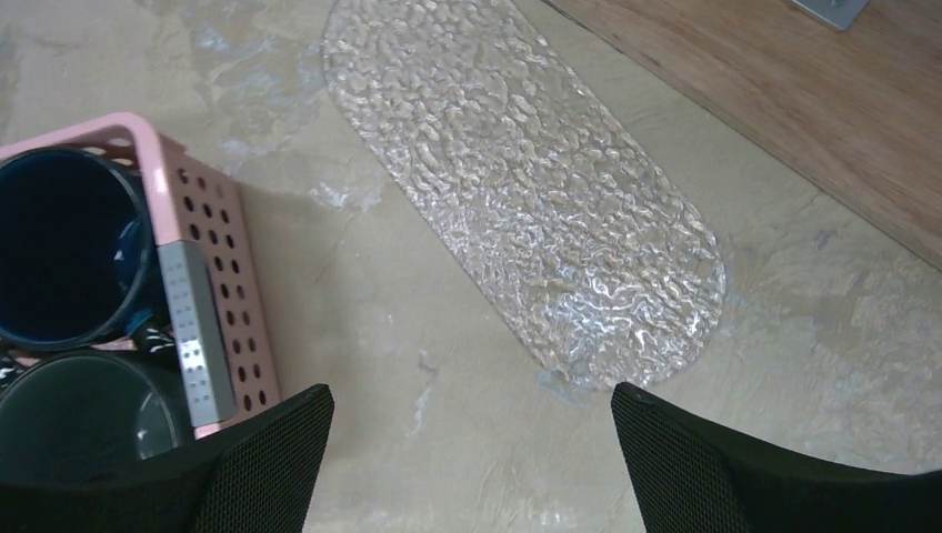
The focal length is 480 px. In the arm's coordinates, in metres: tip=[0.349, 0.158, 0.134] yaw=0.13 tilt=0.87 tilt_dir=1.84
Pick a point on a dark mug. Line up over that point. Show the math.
Dark mug: pixel (80, 267)
Going straight down, the gripper lands at: (507, 364)
Offset right in the picture ≈ -0.222 m
Offset up in the picture ≈ 0.052 m
Picture right, in the arm's axes = (cos(yaw), sin(yaw)) = (cos(0.13), sin(0.13)) = (0.992, 0.130)
Picture up, in the arm's axes = (-sin(yaw), cos(yaw)) = (-0.130, 0.992)
Move = offset right * picture right + offset up * picture up = -0.222 * (0.992, 0.130) + 0.052 * (-0.130, 0.992) = (-0.227, 0.023) m
Target = tip + move = (0.349, 0.158) + (-0.227, 0.023) = (0.122, 0.181) m
Distance to move = sqrt((-0.227)^2 + 0.023^2) = 0.228 m
Already lined up (within 0.02 m)? 0.228 >= 0.02, so no
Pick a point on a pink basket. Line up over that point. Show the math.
Pink basket: pixel (194, 202)
Going straight down, the gripper lands at: (507, 364)
Offset right in the picture ≈ -0.142 m
Offset up in the picture ≈ 0.079 m
Picture right, in the arm's axes = (cos(yaw), sin(yaw)) = (cos(0.13), sin(0.13)) = (0.992, 0.130)
Picture up, in the arm's axes = (-sin(yaw), cos(yaw)) = (-0.130, 0.992)
Move = offset right * picture right + offset up * picture up = -0.142 * (0.992, 0.130) + 0.079 * (-0.130, 0.992) = (-0.151, 0.060) m
Target = tip + move = (0.349, 0.158) + (-0.151, 0.060) = (0.198, 0.218) m
Distance to move = sqrt((-0.151)^2 + 0.060^2) = 0.162 m
Already lined up (within 0.02 m)? 0.162 >= 0.02, so no
